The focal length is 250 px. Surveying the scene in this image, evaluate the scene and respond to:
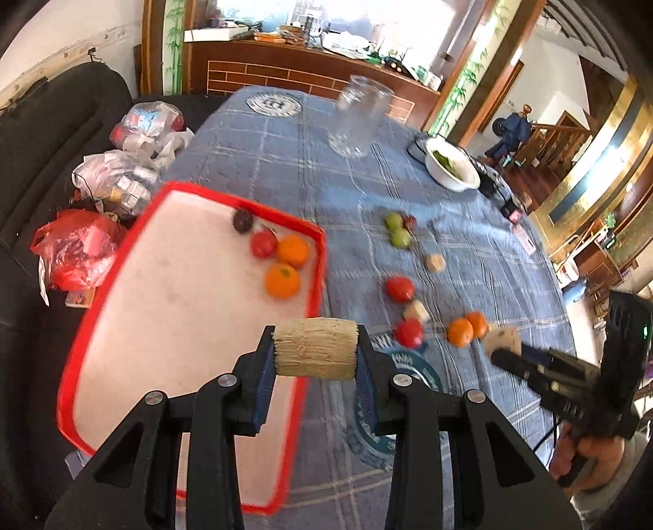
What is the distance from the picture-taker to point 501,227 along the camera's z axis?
470 millimetres

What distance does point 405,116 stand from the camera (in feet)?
3.313

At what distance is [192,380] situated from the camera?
7.39 inches

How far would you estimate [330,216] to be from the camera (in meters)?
0.340

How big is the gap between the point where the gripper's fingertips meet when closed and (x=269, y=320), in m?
0.120

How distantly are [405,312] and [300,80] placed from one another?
3.434 feet

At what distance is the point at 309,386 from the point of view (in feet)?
0.720

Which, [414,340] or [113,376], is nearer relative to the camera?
[113,376]

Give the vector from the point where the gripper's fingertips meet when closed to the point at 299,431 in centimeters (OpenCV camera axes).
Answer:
(-1.3, 11.5, 6.3)

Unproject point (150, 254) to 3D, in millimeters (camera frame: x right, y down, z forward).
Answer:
(-174, -15, 228)

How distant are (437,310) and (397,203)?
0.565ft

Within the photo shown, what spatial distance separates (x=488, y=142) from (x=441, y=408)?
196.50 inches

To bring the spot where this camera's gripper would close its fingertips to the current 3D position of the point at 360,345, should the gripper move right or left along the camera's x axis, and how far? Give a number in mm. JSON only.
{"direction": "right", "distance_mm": 20}

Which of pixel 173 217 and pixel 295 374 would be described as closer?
pixel 295 374

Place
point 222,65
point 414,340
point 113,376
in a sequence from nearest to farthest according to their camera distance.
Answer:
point 113,376 → point 414,340 → point 222,65

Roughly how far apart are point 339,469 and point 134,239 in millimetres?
306

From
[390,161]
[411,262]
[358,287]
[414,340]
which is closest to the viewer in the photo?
[414,340]

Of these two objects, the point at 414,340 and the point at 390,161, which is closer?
the point at 414,340

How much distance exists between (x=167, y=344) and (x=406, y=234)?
0.321 m

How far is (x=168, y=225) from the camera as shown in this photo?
9.76 inches

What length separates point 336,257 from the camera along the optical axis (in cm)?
30.6

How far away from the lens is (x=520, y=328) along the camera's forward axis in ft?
1.057

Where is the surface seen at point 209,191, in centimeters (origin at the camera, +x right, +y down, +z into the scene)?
(-12.0, -8.7, 26.2)

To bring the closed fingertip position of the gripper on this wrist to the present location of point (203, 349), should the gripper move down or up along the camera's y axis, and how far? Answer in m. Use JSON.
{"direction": "down", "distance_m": 0.040}

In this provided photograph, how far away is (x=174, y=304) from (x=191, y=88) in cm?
124.8

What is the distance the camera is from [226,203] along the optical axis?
0.274 metres

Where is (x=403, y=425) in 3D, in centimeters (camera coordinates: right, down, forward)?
(2.7, 4.8, 6.2)
